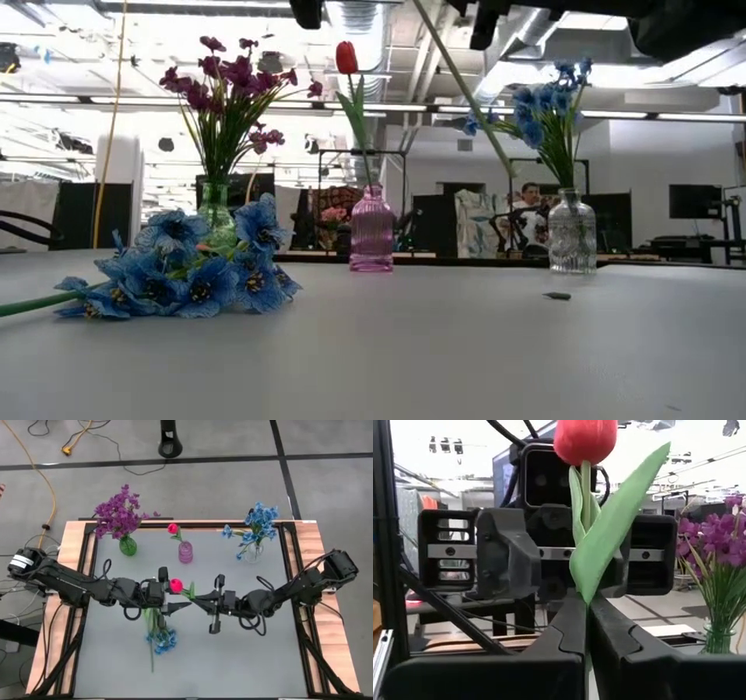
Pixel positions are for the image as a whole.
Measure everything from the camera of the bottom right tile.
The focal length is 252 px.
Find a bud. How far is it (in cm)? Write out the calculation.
Location: (586, 438)
Edge pixels: (553, 443), (616, 443)
Size in pixels = 616 - 553 = 63 px
True size ≈ 3.0 cm
Depth = focal length · true size / size in pixels = 252 · 3.0 / 63 = 12.0 cm
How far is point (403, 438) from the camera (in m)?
3.979
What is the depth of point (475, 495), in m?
4.358
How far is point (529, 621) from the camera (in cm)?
86.3
